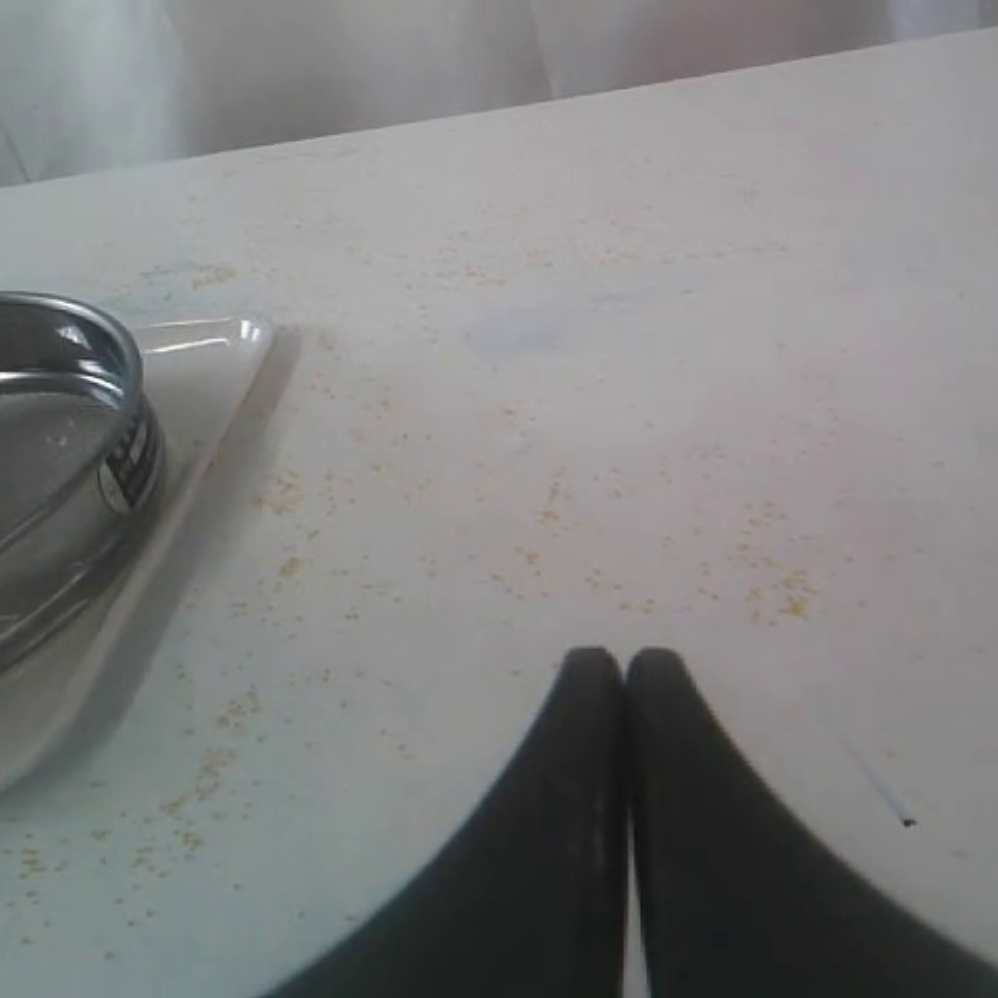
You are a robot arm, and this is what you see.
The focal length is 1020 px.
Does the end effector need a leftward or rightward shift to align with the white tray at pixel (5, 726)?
left
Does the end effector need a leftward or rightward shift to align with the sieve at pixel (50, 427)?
left
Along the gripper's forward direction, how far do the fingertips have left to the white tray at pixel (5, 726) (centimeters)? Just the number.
17.7
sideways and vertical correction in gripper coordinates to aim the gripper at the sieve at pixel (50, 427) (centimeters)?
left: 23.4, then down: 6.8
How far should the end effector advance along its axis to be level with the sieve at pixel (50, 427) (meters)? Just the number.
0.320
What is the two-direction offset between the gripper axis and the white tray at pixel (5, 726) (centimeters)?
left: 18.8, then down: 11.9
